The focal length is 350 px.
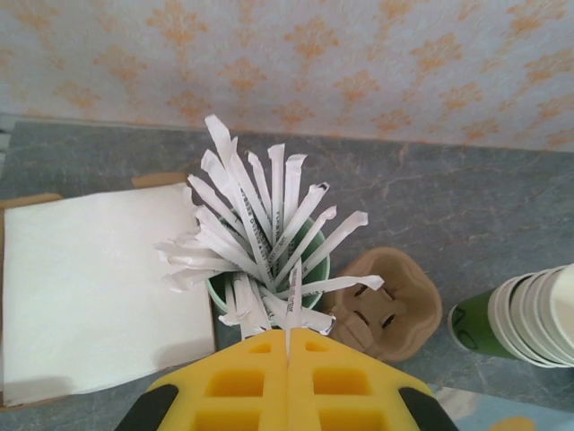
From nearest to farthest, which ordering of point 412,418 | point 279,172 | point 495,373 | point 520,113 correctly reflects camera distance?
point 412,418
point 279,172
point 495,373
point 520,113

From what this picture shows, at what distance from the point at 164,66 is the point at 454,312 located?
0.462 metres

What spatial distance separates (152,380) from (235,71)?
36.3cm

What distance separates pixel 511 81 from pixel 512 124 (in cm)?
10.1

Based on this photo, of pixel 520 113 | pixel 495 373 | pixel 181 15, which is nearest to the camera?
pixel 181 15

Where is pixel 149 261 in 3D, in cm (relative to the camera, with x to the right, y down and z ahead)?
(-14.7, 5.0, 38.9)

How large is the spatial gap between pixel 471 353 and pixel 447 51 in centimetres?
36.5

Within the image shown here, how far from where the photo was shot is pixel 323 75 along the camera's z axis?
426mm

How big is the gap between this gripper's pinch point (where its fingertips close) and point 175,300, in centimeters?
30.8

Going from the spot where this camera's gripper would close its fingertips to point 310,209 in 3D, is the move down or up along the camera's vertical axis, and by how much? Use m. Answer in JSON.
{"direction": "up", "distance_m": 0.040}

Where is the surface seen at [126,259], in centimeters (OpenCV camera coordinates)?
(-17.2, 4.8, 38.7)

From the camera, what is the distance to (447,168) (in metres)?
0.538

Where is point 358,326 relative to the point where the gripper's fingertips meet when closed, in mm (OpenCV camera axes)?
(74, 75, 258)

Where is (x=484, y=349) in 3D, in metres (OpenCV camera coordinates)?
(0.227, 0.150, 0.393)

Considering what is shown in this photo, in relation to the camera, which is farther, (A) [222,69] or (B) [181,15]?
(A) [222,69]

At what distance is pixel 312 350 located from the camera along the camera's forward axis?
8.0 cm

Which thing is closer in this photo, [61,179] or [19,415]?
[19,415]

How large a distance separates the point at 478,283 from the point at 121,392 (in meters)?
0.462

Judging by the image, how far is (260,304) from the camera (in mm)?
249

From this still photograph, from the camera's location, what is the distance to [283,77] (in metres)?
0.429

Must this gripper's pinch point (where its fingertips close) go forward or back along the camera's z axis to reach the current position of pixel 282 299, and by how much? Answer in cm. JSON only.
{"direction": "forward", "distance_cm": 21.6}

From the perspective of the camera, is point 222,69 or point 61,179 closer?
point 222,69

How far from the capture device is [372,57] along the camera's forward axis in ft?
1.317

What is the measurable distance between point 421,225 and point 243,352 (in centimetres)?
46.8

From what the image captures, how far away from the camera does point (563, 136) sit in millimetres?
543

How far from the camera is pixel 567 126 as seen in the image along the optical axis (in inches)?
20.53

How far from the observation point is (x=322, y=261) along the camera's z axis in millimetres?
309
